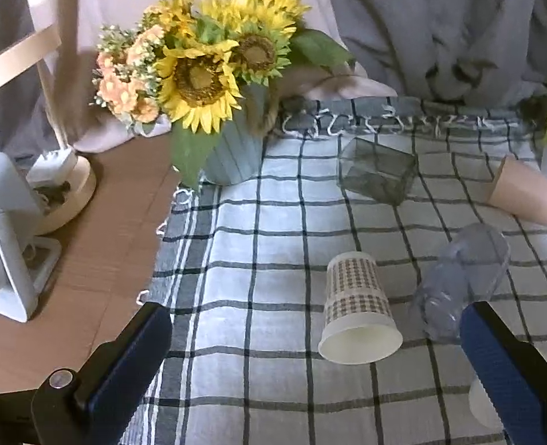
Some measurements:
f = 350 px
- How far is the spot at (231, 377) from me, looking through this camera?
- 31.6 cm
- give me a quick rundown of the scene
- A table is partly covered by a light cloth with dark grid lines and a fringed edge, with several cups and clear containers lying on it. A bunch of yellow and peach flowers stands at the back in front of grey drapes. A white object with a light wooden arm and base is on the left, and two dark gripper fingers reach in from the bottom corners.
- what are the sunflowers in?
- a grey vase
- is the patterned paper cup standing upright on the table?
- No, the patterned paper cup is lying on its side.
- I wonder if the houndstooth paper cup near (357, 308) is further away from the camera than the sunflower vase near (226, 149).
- No
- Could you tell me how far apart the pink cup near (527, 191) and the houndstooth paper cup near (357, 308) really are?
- 28.6 cm
